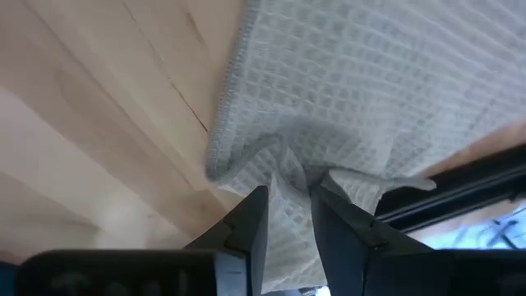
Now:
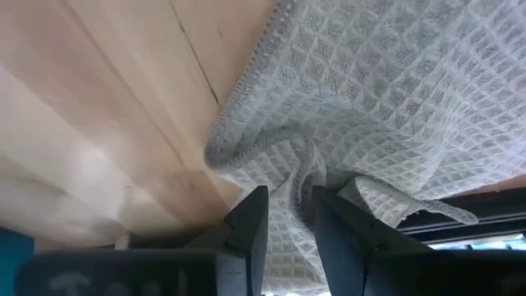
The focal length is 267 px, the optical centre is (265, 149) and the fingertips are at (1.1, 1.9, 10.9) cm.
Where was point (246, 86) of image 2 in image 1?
[223, 114]
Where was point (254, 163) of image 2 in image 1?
[244, 171]
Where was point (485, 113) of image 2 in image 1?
[406, 98]
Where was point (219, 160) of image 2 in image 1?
[217, 175]
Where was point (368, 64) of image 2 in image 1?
[300, 83]
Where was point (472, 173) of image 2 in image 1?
[424, 148]
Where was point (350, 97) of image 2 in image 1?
[294, 107]
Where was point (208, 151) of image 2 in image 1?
[208, 170]
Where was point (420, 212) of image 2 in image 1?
[390, 189]
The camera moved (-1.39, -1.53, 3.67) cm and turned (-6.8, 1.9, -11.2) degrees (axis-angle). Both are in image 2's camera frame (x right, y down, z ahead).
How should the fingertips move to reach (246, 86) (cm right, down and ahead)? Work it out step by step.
Match in image 1: (223, 114)
Lens distortion: small
Corrected for the turn = (223, 114) rotated by (6.8, -1.9, 11.2) degrees = (224, 72)
Disparity in x = 224 - 246 = -22 px
Pixels from centre = 224 - 265 = -41 px
Depth = (focal length · move right - pixels from centre · move ahead) / disparity = (267 · (-1.39) - (-41) · 3.67) / (-22) = (-371.13 - (-150.47)) / (-22) = -220.66 / (-22) = 10.0 cm
Right of the camera = (x - centre x) · depth / focal length = (246 - 265) · 10.0 / 267 = -0.7 cm
Down from the camera = (y - centre y) · depth / focal length = (86 - 149) · 10.0 / 267 = -2.4 cm
Offset = (right, down, depth) - fingertips = (-0.7, -2.4, 10.0) - (1.1, 1.9, 10.9) = (-1.8, -4.3, -0.9) cm
If I closed now, would that point be between the fingertips? no
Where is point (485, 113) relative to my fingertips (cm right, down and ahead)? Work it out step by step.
Match in image 1: (406, 98)
Lens distortion: small
Corrected for the turn = (406, 98) rotated by (6.8, -1.9, 11.2) degrees = (408, 94)
Disparity in x = 408 - 485 = -77 px
Pixels from centre = 408 - 265 = 143 px
Depth = (focal length · move right - pixels from centre · move ahead) / disparity = (267 · (-1.39) - 143 · 3.67) / (-77) = (-371.13 - 524.81) / (-77) = -895.94 / (-77) = 11.6 cm
Right of the camera = (x - centre x) · depth / focal length = (485 - 265) · 11.6 / 267 = 9.6 cm
Down from the camera = (y - centre y) · depth / focal length = (113 - 149) · 11.6 / 267 = -1.6 cm
Offset = (right, down, depth) - fingertips = (9.6, -1.6, 11.6) - (1.1, 1.9, 10.9) = (8.5, -3.5, 0.7) cm
If I closed now, would that point be between the fingertips? no
